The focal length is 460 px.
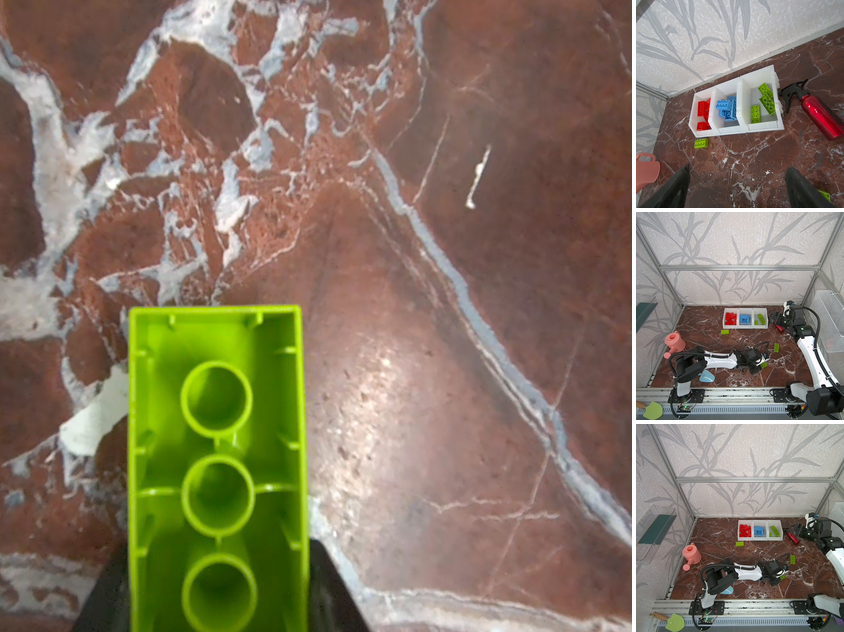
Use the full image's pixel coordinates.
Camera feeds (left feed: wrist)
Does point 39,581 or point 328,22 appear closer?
point 39,581

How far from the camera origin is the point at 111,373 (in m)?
0.096

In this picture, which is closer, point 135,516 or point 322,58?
point 135,516

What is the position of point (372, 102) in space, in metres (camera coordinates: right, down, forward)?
(0.013, -0.051, 0.121)

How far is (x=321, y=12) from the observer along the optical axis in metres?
0.119

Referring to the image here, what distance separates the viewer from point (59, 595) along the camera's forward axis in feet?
0.294

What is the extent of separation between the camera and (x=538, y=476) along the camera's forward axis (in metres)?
0.124

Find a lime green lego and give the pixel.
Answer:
(219, 467)

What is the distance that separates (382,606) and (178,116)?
0.384 ft

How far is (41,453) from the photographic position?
91mm

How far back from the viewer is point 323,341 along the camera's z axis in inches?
4.39

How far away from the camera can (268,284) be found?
10.9 cm

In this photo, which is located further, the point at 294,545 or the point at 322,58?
the point at 322,58

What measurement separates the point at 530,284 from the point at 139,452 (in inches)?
4.04

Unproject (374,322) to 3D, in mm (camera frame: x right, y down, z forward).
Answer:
(13, 1, 116)

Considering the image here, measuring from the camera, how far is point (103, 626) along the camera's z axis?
0.065 meters

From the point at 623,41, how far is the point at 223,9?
11.0 centimetres

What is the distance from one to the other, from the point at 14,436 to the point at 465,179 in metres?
0.123
